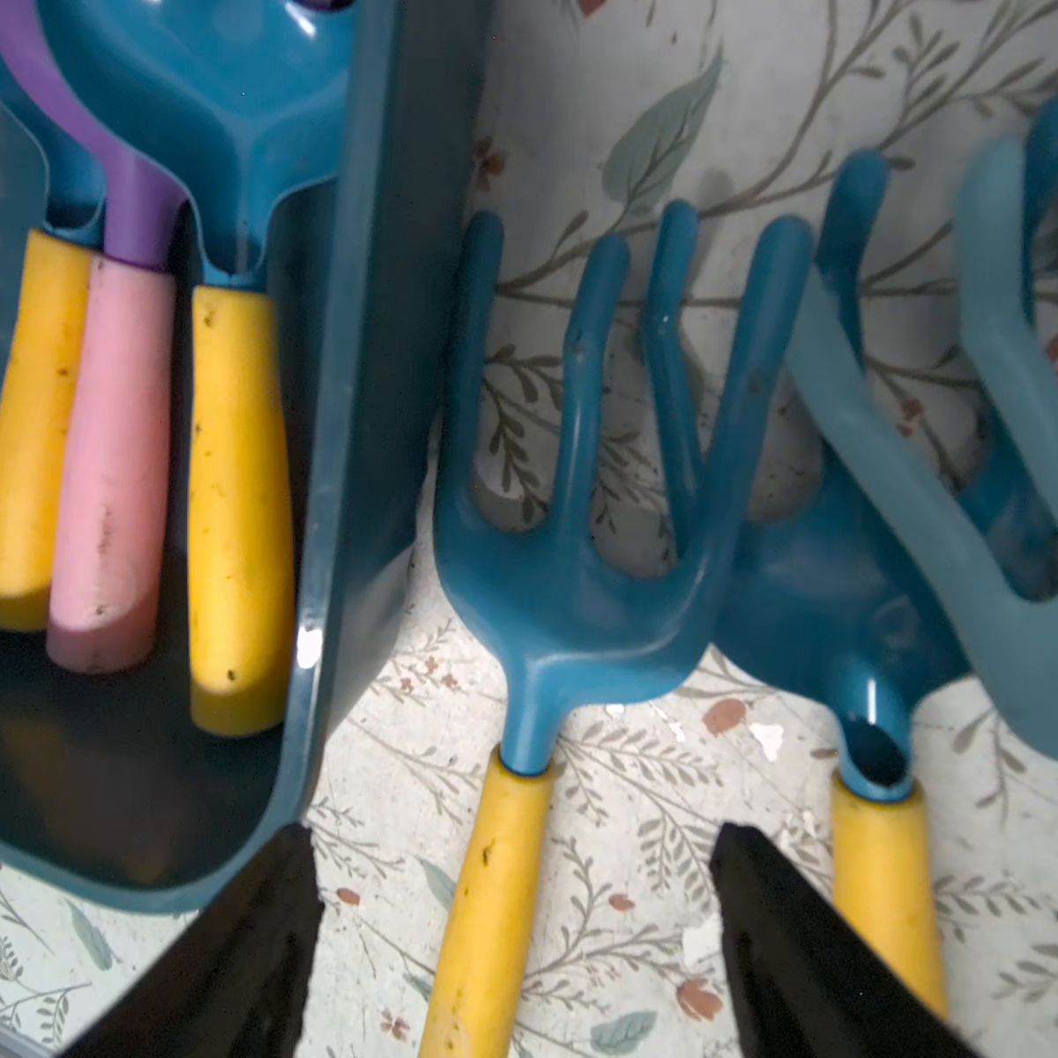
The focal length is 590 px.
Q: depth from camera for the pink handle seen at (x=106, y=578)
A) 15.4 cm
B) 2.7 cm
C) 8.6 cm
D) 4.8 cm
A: A
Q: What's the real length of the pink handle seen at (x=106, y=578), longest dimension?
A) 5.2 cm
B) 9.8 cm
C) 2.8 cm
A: B
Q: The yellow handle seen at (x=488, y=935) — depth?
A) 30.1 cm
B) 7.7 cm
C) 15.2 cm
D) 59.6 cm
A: C
